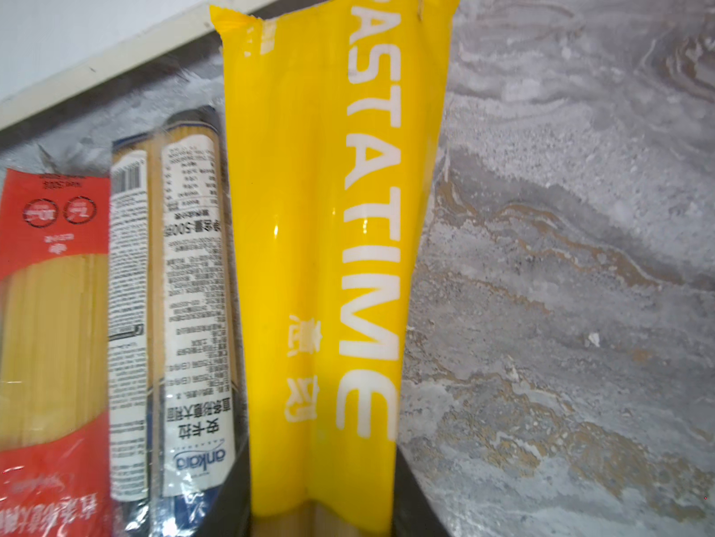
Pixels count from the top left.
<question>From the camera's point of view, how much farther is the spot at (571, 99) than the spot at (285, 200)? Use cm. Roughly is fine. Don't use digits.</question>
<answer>Fourteen centimetres.</answer>
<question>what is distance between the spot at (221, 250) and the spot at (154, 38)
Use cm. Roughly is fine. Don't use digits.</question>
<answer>Thirteen centimetres.</answer>
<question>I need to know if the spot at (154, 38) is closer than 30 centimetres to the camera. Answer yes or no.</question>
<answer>Yes.</answer>
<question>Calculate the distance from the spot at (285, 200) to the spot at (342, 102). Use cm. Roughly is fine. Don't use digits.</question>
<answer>Three centimetres.</answer>
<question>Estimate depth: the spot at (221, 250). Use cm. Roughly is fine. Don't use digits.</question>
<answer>Nineteen centimetres.</answer>
